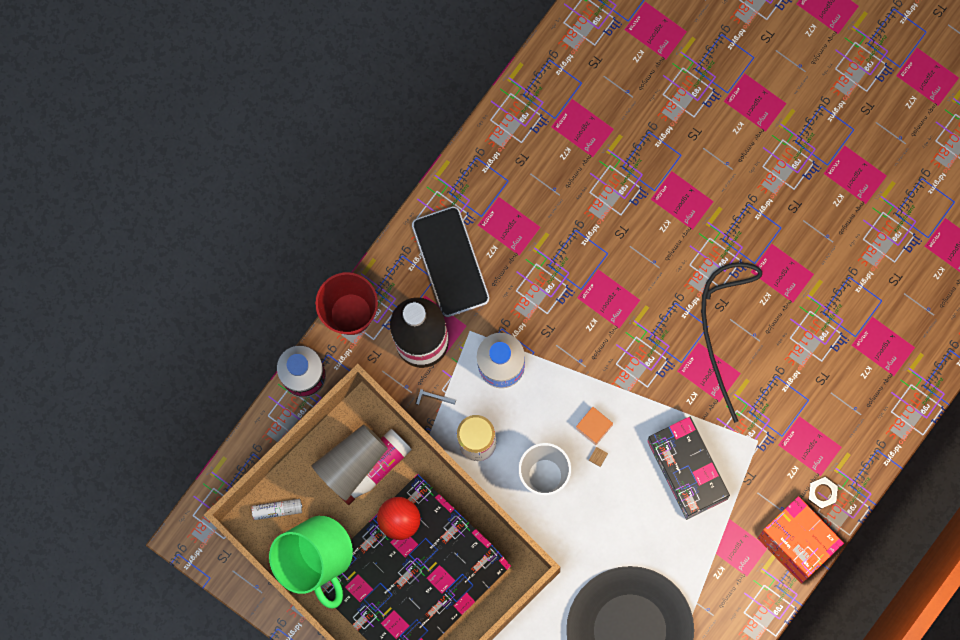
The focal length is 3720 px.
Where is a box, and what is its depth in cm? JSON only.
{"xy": [688, 468], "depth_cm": 520.3}
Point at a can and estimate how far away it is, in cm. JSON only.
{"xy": [476, 437], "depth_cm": 515.8}
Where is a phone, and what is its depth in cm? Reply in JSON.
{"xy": [450, 261], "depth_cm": 532.0}
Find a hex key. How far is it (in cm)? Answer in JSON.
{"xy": [433, 396], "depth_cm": 529.5}
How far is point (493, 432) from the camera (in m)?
5.16
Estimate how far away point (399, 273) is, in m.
5.33
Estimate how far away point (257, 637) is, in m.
6.18
